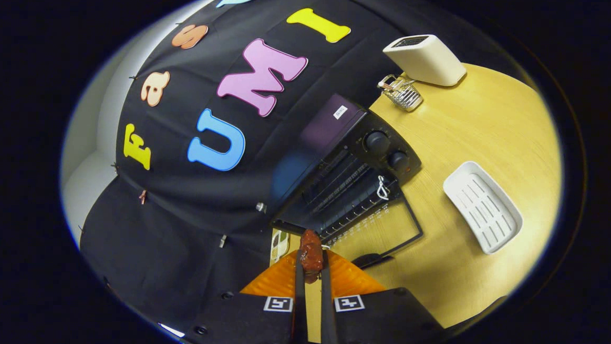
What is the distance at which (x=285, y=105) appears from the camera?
70.5 cm

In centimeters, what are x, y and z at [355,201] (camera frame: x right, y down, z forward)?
(11.4, 7.6, 37.8)

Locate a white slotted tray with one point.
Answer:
(482,206)

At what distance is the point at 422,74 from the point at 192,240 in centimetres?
137.5

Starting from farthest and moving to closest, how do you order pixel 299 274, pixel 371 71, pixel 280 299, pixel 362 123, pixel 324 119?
pixel 371 71
pixel 324 119
pixel 362 123
pixel 299 274
pixel 280 299

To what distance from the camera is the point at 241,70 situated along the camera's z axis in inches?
23.43

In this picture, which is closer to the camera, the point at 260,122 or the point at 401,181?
the point at 401,181

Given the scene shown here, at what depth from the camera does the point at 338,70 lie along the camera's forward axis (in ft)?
1.98

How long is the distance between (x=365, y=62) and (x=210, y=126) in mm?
792

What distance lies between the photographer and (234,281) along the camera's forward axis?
745mm

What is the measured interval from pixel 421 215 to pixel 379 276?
0.513 ft

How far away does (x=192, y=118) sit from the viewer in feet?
2.27

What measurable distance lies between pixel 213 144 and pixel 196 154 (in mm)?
134

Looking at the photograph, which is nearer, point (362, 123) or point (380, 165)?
point (362, 123)

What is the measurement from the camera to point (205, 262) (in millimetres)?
748

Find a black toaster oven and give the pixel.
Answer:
(355, 162)

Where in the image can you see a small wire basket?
(403, 93)

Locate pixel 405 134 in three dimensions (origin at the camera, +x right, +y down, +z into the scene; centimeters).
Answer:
(25.2, -11.3, 37.3)

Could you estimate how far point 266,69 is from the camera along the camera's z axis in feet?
1.97

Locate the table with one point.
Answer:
(473, 132)

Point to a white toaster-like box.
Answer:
(426,59)

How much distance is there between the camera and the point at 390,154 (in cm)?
25.9
